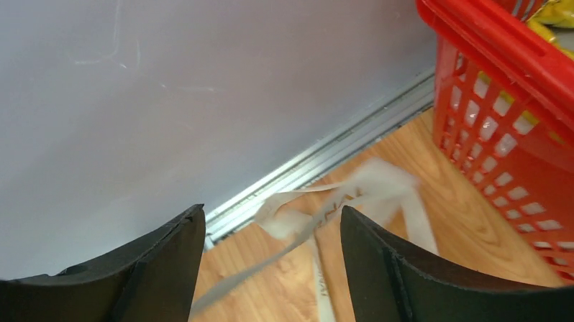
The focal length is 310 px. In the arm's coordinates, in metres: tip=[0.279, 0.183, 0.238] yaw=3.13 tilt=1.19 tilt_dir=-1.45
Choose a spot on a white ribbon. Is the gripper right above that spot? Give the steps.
White ribbon: at (377, 190)
Spot straight below the gripper: (331, 242)
Offset right in the image ≈ 0.055 m
Offset up in the image ≈ 0.058 m
Image right, in the arm's axes = (cos(yaw), sin(yaw)) = (cos(3.13), sin(3.13)) = (-1.000, 0.012)
Image up, in the arm's axes = (-sin(yaw), cos(yaw)) = (-0.012, -1.000)
Move = offset right * image right + offset up * image up = 0.055 * (-1.000, 0.012) + 0.058 * (-0.012, -1.000) = (-0.056, -0.057) m
New position = tip + move = (0.279, 0.183) + (-0.056, -0.057) = (0.223, 0.126) m
Length of the move = sqrt((-0.056)^2 + (-0.057)^2) = 0.080 m
Lined up (within 0.02 m)? 0.080 >= 0.02, so no
